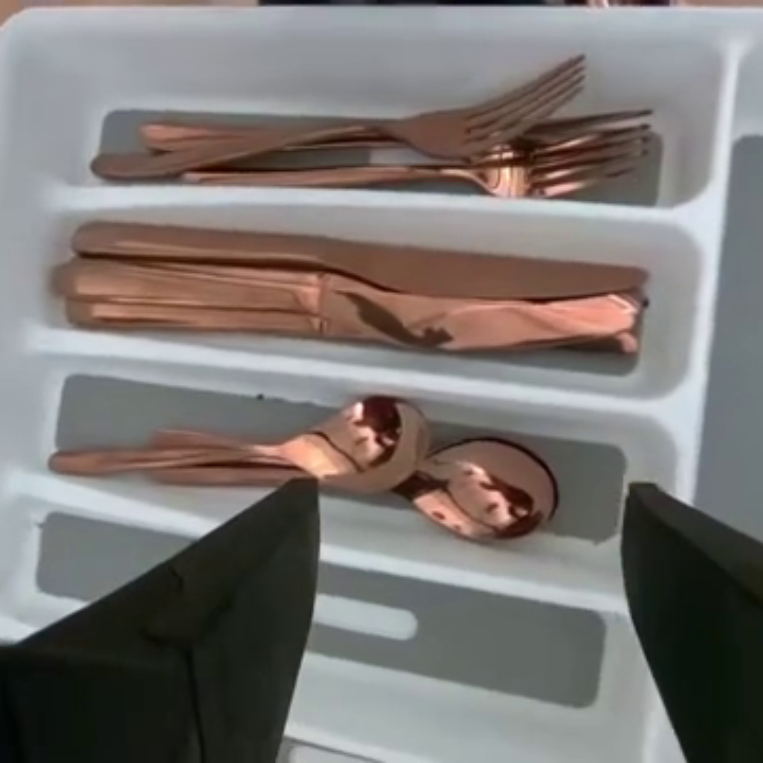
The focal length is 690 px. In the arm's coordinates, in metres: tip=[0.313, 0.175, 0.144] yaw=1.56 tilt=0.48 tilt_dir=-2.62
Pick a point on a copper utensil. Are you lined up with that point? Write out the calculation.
Copper utensil: at (452, 134)
Where the gripper would land: (529, 459)
Gap right in the image ≈ -0.029 m
Gap up in the image ≈ 0.120 m
Image right, in the arm's axes = (cos(yaw), sin(yaw)) = (cos(1.56), sin(1.56)) = (0.011, 1.000)
Image up, in the arm's axes = (-sin(yaw), cos(yaw)) = (-1.000, 0.011)
Move = gap right * image right + gap up * image up = -0.029 * (0.011, 1.000) + 0.120 * (-1.000, 0.011) = (-0.120, -0.028) m
Target = tip + move = (0.313, 0.175) + (-0.120, -0.028) = (0.193, 0.147) m
Length of the move = sqrt((-0.120)^2 + (-0.028)^2) = 0.123 m
Lined up (within 0.02 m)? 0.123 >= 0.02, so no
